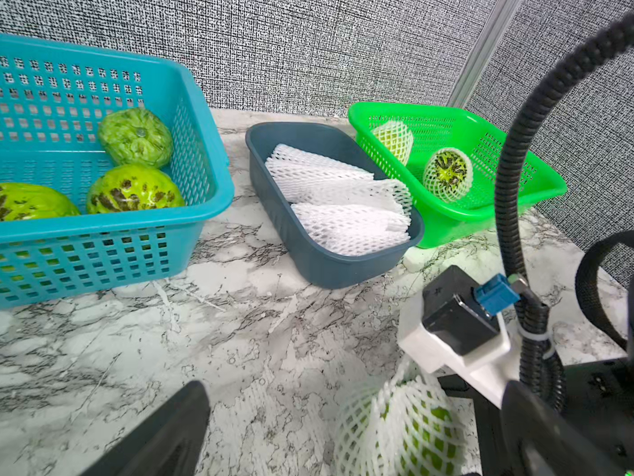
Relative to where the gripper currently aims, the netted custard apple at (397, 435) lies 1.2 inches right and 4.0 inches down.
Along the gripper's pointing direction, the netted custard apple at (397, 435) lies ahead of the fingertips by 1.8 inches.
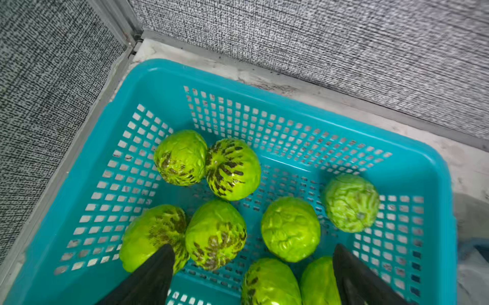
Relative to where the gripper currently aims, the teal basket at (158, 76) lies 3.9 inches left and 3.0 inches up.
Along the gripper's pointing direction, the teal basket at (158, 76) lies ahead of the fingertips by 5.6 inches.
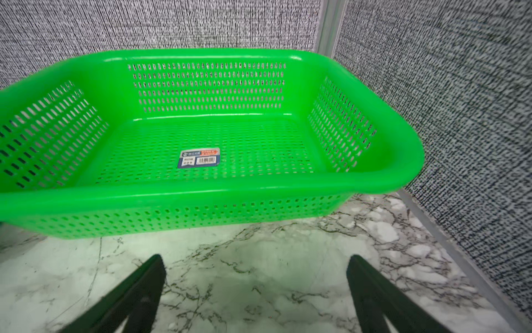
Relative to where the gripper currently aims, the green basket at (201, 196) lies 1.4 inches left and 0.8 inches up.
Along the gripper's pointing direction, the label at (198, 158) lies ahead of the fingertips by 6.8 inches.
